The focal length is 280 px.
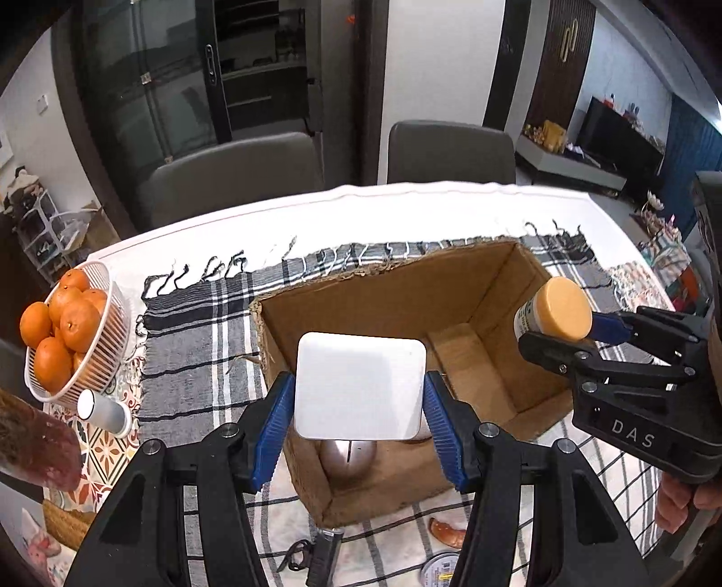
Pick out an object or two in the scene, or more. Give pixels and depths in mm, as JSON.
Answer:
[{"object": "cardboard box", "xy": [388, 294], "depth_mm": 227}, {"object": "square wall charger", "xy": [360, 392], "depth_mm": 108}]

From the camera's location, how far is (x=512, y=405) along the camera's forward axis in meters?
0.273

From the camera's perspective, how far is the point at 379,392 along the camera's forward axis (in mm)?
109

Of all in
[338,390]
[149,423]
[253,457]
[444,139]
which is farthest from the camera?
[444,139]

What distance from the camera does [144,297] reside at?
0.355 meters

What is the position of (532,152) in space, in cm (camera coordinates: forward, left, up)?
(189.2, -160.8, 142.6)

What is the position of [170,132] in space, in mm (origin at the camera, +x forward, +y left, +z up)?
(934, 925, 863)

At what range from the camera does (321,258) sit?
1.307 feet

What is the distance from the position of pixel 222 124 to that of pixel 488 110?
2.819 meters

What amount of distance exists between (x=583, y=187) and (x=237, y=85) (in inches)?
152.06

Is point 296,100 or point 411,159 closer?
point 411,159

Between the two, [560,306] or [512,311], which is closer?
[560,306]

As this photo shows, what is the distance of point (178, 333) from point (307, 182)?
1.186ft

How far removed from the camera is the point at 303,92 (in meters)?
2.274

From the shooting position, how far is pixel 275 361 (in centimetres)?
16.8

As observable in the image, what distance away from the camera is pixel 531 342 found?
0.433 feet

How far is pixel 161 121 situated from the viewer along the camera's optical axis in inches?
33.97

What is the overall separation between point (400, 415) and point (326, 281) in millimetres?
107
